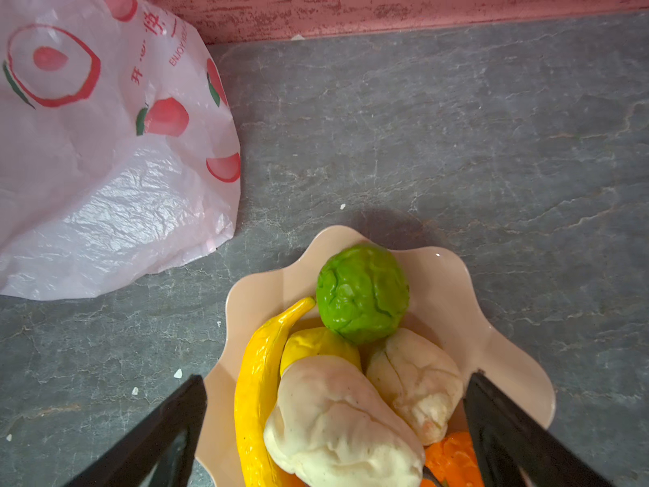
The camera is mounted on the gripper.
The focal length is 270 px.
please estimate depth for the peach dish located at (452, 290)
=> ~21.4 cm
Say the depth of the point at (136, 149).
=> ~26.6 cm
Where along the depth axis is the point at (579, 274), counting from the camera?
=> ~25.0 cm
Okay, the point at (217, 109) versus the point at (50, 198): which one's closer to the camera?
=> The point at (50, 198)
What's the z-distance of the point at (437, 205) from the camera?
=> ~29.8 cm
